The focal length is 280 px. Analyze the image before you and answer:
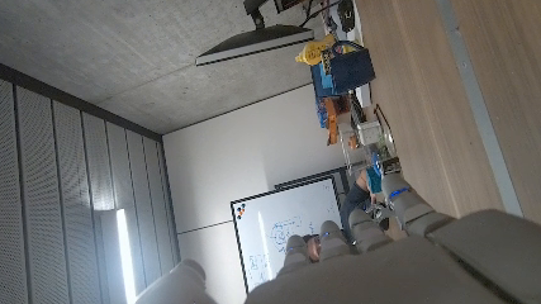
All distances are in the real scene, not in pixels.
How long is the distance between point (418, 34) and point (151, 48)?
157.4 centimetres

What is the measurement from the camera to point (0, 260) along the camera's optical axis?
3.744ft

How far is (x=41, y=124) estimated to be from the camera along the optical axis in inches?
59.96

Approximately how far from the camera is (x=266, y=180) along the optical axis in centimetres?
234.4

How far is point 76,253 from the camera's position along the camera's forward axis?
1.479 meters

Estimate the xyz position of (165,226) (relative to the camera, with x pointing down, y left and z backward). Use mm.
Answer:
(588, 901, -2308)

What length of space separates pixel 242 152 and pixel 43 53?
56.37 inches

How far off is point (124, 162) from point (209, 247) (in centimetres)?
92.4

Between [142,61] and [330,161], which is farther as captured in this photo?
[330,161]

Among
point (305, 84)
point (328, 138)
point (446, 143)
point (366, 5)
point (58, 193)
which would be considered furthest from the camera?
point (305, 84)

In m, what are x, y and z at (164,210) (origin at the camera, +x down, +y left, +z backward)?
(0.476, 0.924, -2.353)

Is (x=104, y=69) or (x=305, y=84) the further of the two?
(x=305, y=84)

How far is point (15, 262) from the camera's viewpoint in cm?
118.9

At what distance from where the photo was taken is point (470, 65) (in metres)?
0.226

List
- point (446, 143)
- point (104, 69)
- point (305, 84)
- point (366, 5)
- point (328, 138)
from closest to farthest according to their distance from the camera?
1. point (446, 143)
2. point (366, 5)
3. point (104, 69)
4. point (328, 138)
5. point (305, 84)

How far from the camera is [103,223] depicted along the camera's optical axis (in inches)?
66.93

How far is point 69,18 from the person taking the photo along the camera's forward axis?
1279mm

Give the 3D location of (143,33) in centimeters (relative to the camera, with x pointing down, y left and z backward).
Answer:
(-54.6, 65.0, -147.6)

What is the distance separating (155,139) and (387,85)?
7.868ft

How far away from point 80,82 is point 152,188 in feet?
2.985

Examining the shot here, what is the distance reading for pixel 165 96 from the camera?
2067 mm

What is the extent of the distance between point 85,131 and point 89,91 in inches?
9.12
